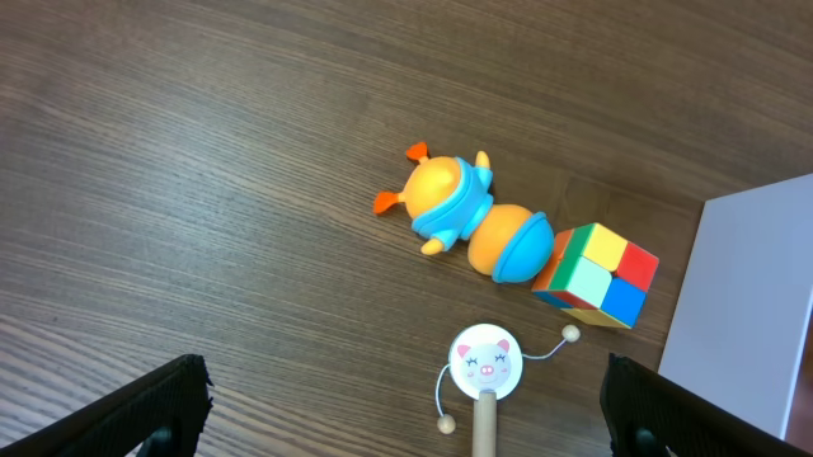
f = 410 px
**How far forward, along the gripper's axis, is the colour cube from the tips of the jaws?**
14.3 centimeters

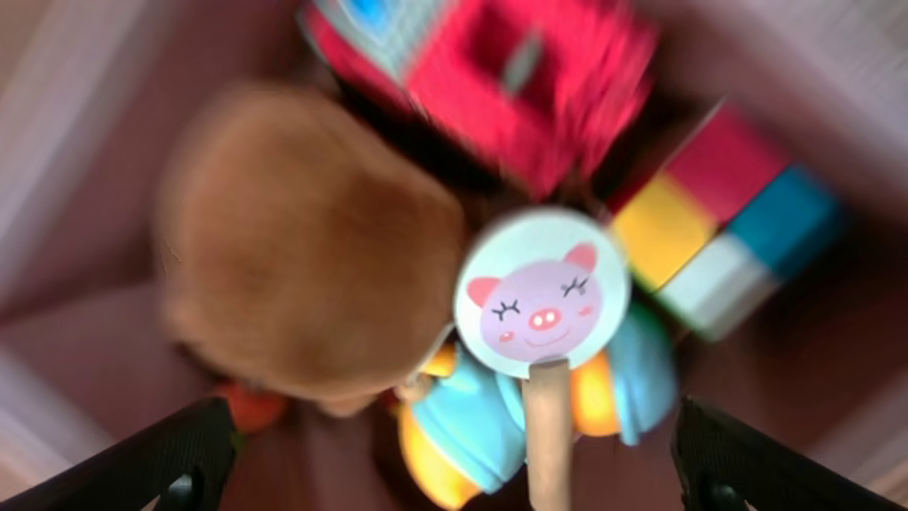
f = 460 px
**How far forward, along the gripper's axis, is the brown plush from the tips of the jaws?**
3.0 centimeters

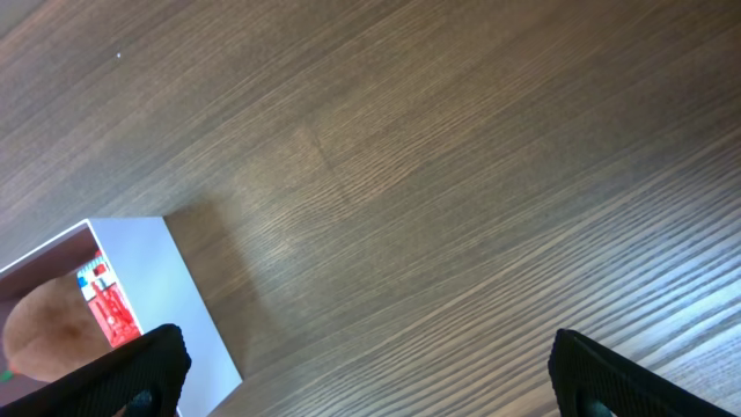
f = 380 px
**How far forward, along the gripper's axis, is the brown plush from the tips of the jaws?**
17.0 centimeters

